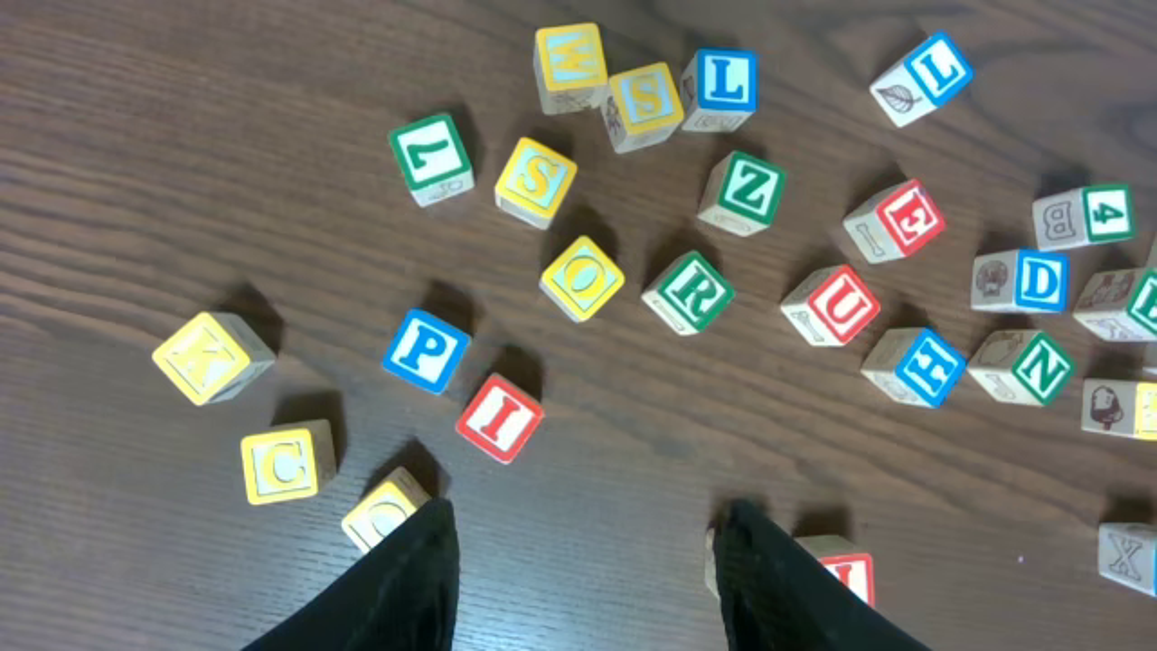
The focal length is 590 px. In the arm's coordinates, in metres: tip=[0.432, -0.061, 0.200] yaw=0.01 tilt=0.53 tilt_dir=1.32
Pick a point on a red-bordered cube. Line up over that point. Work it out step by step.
Red-bordered cube: pixel (499, 418)
Where the gripper would land: (523, 421)
Offset right in the image ~ -0.011 m
Offset up in the image ~ 0.001 m
Image right, in the arm's axes = (cos(yaw), sin(yaw)) = (cos(0.01), sin(0.01)) = (1.000, 0.010)
Image up, in the arm's axes = (-sin(yaw), cos(yaw)) = (-0.010, 1.000)
Move = offset right * image right + offset up * image up = -0.011 * (1.000, 0.010) + 0.001 * (-0.010, 1.000) = (-0.011, 0.001) m
New position = tip + move = (0.432, -0.061) + (-0.011, 0.001) = (0.421, -0.060) m
Length of the move = sqrt((-0.011)**2 + 0.001**2) = 0.011 m
Lined up already (within 0.02 m)? 0.011 < 0.02, so yes
